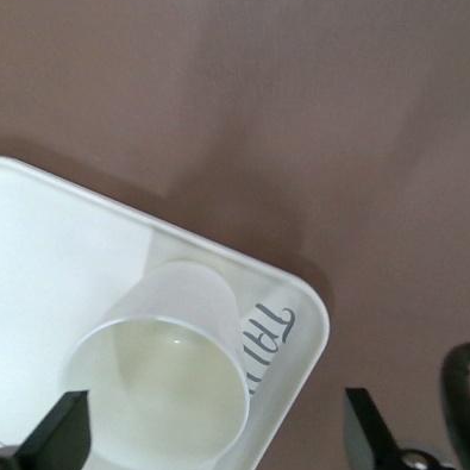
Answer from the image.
Is 0.1 m more than the distance from the fingertips to the cup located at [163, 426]?
Yes.
